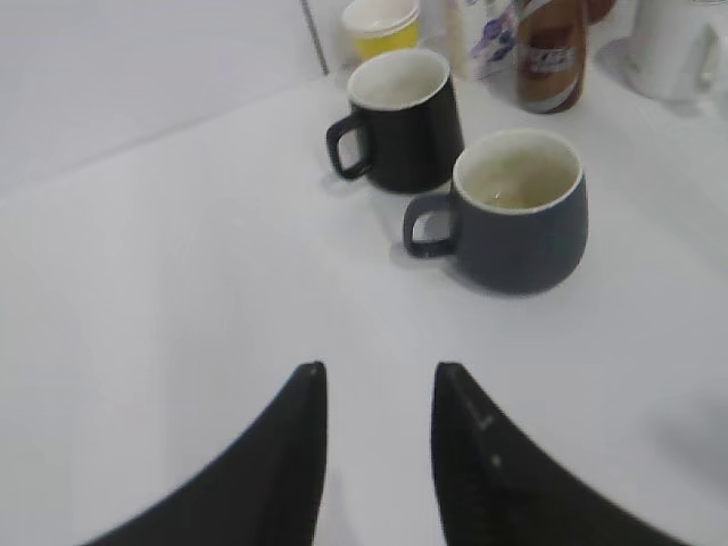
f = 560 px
Question: From the fingertips, how far forward (along the gripper axis) is the handle at x=423, y=205? Tell me briefly.
Answer: Roughly 25.5 centimetres.

Question: How far ahead of the fingertips, in the direction they point, is the bottle at x=552, y=31? Tell me briefly.
Answer: 38.9 centimetres in the pointing direction.

Question: distance gripper fingertips→the cup at x=537, y=250? Tell me briefly.
Answer: 24.9 centimetres.

Question: Gripper needs to go left or right to reach the handle at x=423, y=205? Tell me briefly.
Answer: Right, as far as I can tell.

Question: Side of the bottle at x=552, y=31 with respect to the end effector: left or right? Tell me briefly.
Answer: Right.

